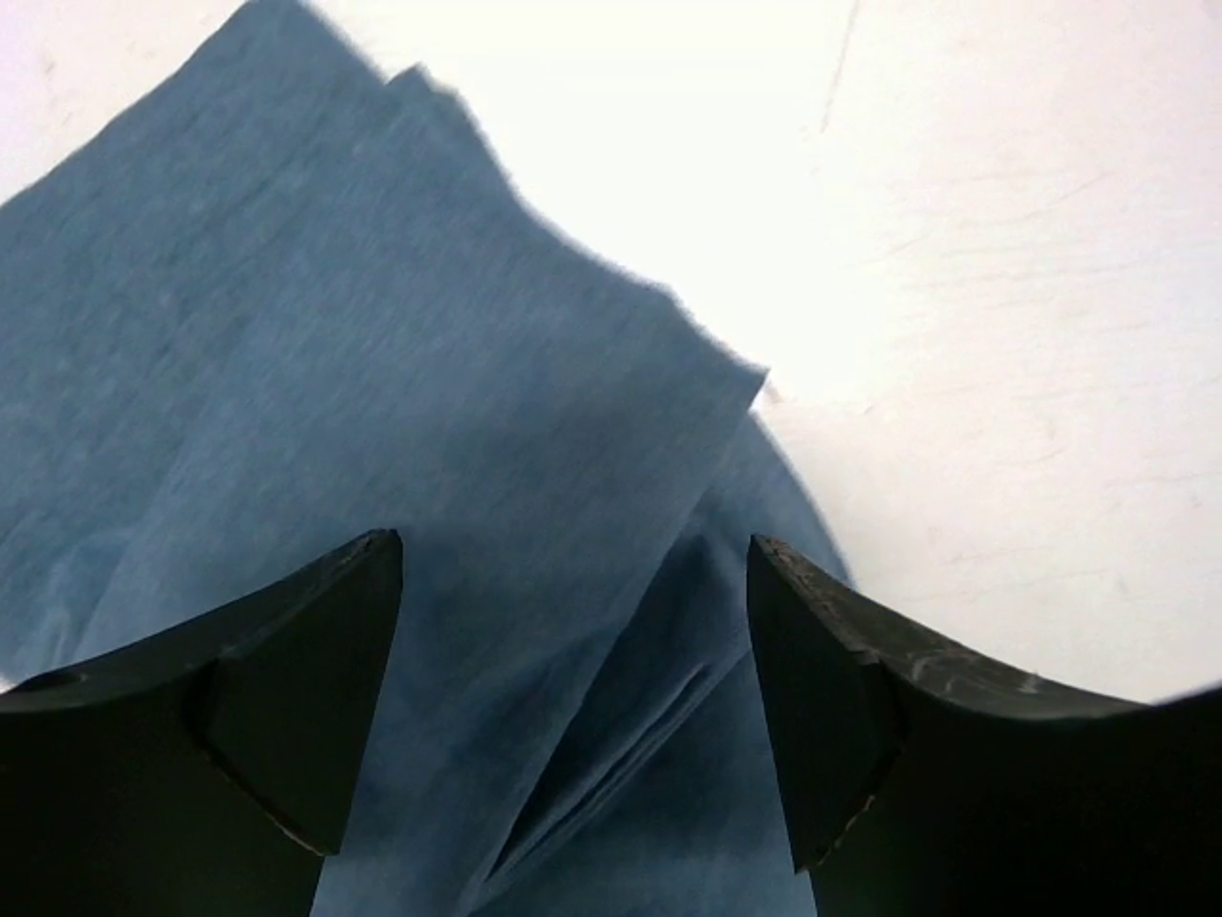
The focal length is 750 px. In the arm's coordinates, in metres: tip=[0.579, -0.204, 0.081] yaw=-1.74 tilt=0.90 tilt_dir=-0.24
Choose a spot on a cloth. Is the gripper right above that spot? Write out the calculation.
Cloth: at (384, 383)
Spot straight below the gripper: (566, 543)
Offset right in the image ≈ -0.041 m
Offset up in the image ≈ 0.036 m
Image right, in the arm's axes = (cos(yaw), sin(yaw)) = (cos(-1.74), sin(-1.74)) = (-0.168, -0.986)
Image up, in the arm's axes = (-sin(yaw), cos(yaw)) = (0.986, -0.168)
Move = offset right · image right + offset up · image up = -0.041 · (-0.168, -0.986) + 0.036 · (0.986, -0.168) = (0.042, 0.034) m
Goal = tip + move = (0.579, -0.204) + (0.042, 0.034) = (0.621, -0.170) m
Length of the move = √(0.042² + 0.034²) = 0.054 m
Lined up (within 0.02 m)? 0.054 ≥ 0.02, so no
